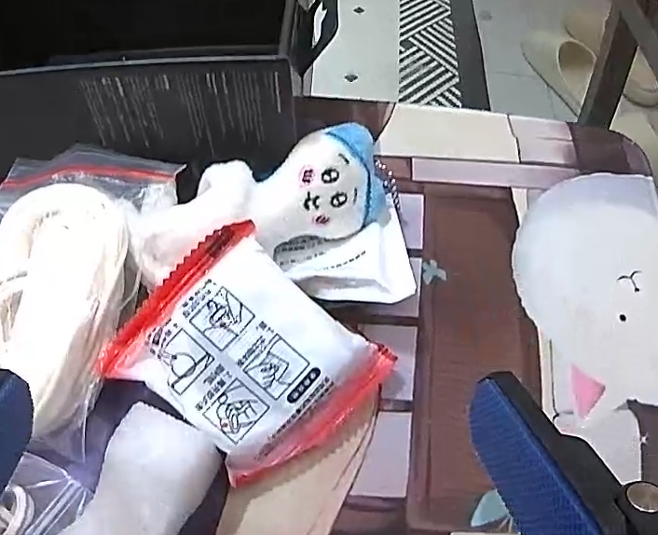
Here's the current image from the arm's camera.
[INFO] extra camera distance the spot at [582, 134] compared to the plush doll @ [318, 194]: 2.5 inches
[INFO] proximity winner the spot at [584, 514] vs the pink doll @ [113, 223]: not in the image
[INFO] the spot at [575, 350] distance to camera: 7.5 inches
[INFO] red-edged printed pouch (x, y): [253, 362]
